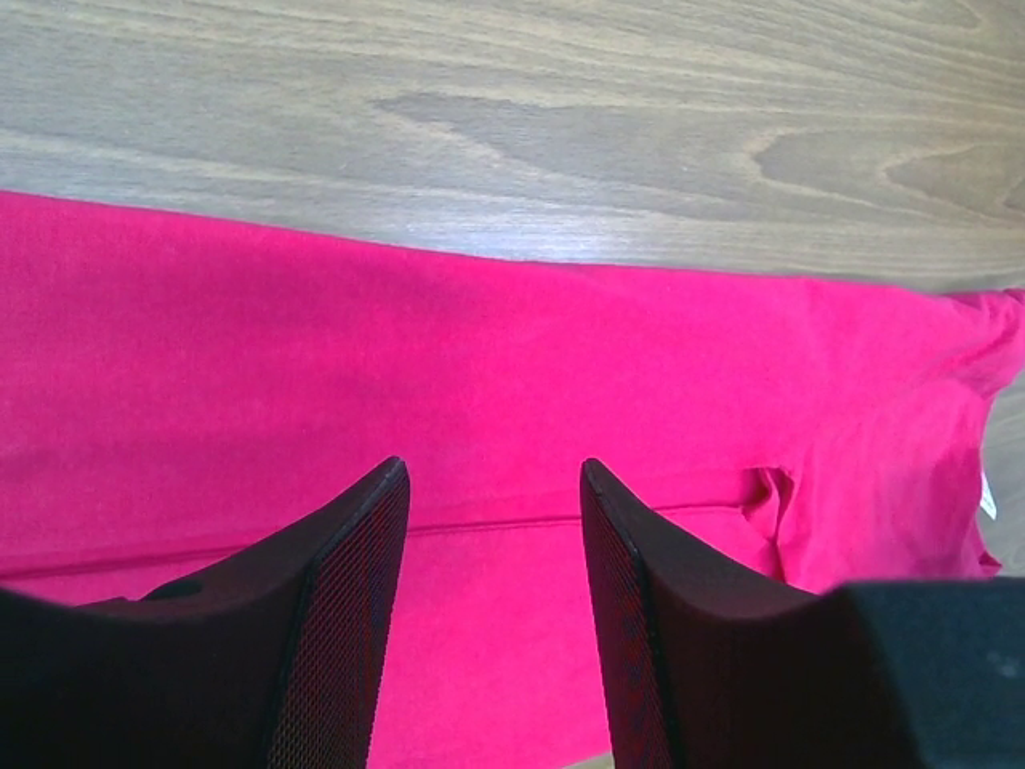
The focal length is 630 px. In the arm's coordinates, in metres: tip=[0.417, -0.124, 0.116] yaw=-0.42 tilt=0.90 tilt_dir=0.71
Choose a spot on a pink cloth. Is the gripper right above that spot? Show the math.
Pink cloth: pixel (209, 375)
Going straight down, the gripper lands at: (379, 423)
Offset right in the picture ≈ -0.056 m
Offset up in the picture ≈ 0.019 m
Picture right, in the arm's axes = (cos(yaw), sin(yaw)) = (cos(-0.42), sin(-0.42)) = (0.913, -0.408)
Picture up, in the arm's axes = (-sin(yaw), cos(yaw)) = (0.408, 0.913)
Move = offset right · picture right + offset up · picture up = -0.056 · (0.913, -0.408) + 0.019 · (0.408, 0.913) = (-0.043, 0.040) m
New position = tip + move = (0.417, -0.124) + (-0.043, 0.040) = (0.374, -0.084) m
Length of the move = √((-0.043)² + 0.040²) = 0.059 m
Lined up (within 0.02 m)? 0.059 ≥ 0.02, so no
